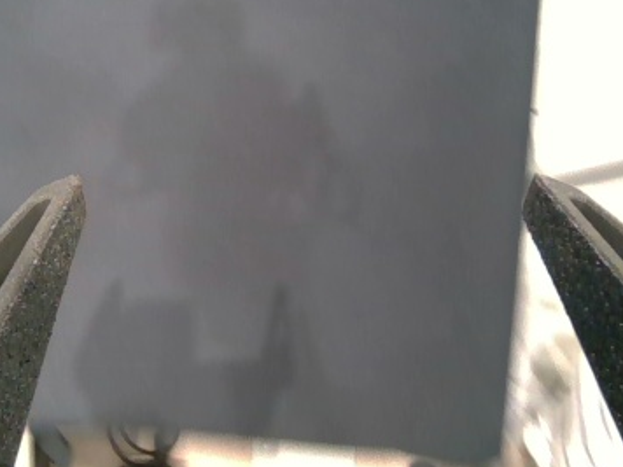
<question>Could you estimate how far the spot at pixel x=473, y=34 is from the camera, in inches?</question>
<answer>16.7 inches.</answer>
<question>Could you estimate how far the spot at pixel x=219, y=292 is from the camera, in inches?</question>
<answer>14.2 inches.</answer>
<question>Could you estimate how far the spot at pixel x=415, y=359 is from the camera, in inches?</question>
<answer>15.6 inches.</answer>
<question>Could you estimate how far the spot at pixel x=200, y=76 is from the camera, in inches?</question>
<answer>14.3 inches.</answer>
